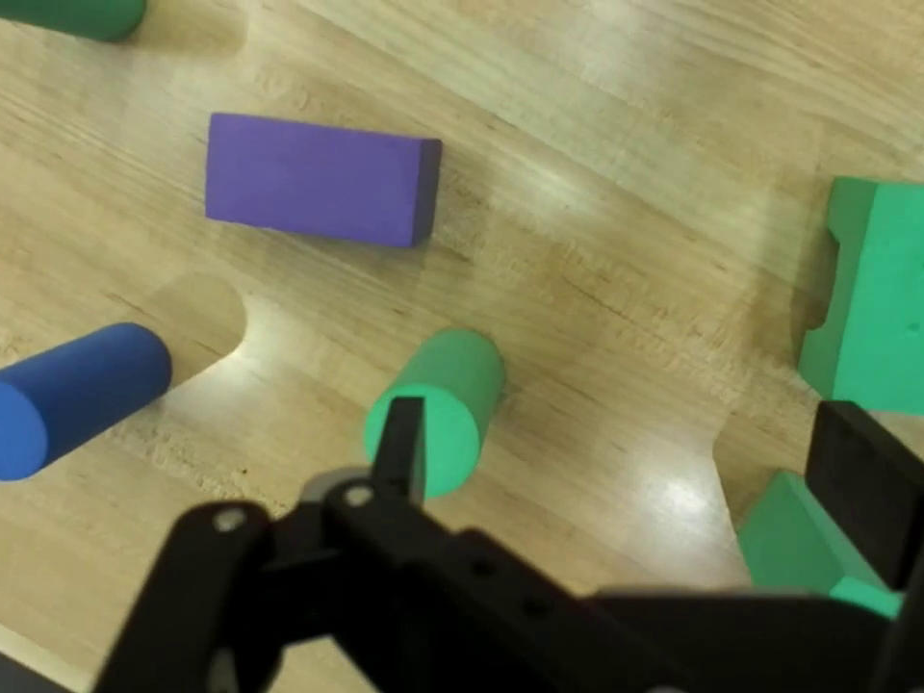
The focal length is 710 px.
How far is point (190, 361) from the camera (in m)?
0.313
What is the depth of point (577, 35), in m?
0.253
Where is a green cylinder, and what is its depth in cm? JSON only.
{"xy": [455, 413], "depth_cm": 22.0}
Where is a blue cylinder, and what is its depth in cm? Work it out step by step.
Pixel: (64, 394)
Edge pixels: (41, 352), (79, 446)
Size in the image = √((79 - 41)² + (446 - 352)²) = 101 px
True size ≈ 3.8 cm
Distance from the camera = focal length × true size / size in the image = 710 × 3.8 / 101 = 26.7 cm
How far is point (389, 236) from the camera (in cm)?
24.4
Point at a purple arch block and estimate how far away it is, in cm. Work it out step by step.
Pixel: (311, 177)
Edge pixels: (313, 234), (327, 126)
Size in the image = √((327 - 313)² + (234 - 126)²) = 109 px
True size ≈ 3.7 cm
Distance from the camera = focal length × true size / size in the image = 710 × 3.7 / 109 = 24.1 cm
